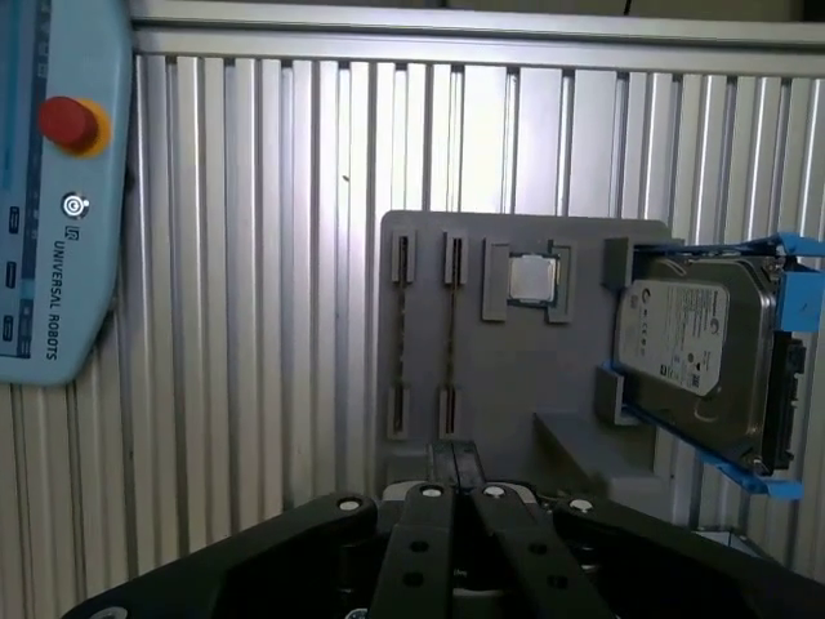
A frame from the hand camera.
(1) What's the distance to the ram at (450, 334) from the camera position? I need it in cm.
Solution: 37
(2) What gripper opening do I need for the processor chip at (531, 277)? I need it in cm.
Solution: 3
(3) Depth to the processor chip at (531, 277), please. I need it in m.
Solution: 0.36
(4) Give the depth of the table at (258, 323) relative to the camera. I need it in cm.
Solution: 37
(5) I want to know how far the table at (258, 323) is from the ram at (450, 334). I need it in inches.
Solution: 6
